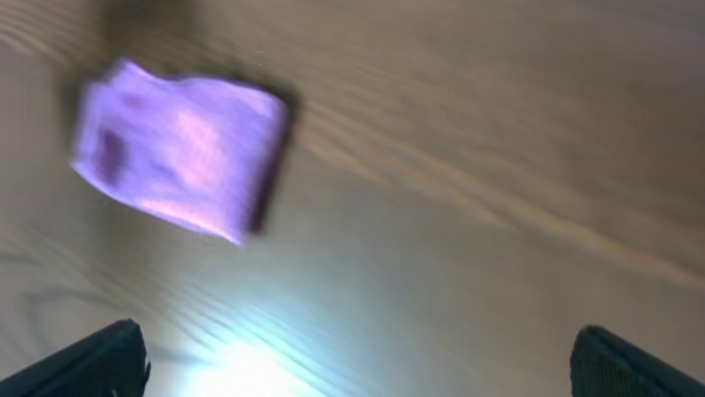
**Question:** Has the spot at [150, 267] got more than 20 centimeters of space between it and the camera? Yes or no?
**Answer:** Yes.

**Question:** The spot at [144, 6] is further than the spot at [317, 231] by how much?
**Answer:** Approximately 8.4 centimeters.

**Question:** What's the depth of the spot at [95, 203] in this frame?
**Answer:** Approximately 41.7 centimeters.

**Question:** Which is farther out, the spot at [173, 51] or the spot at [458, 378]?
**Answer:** The spot at [173, 51].

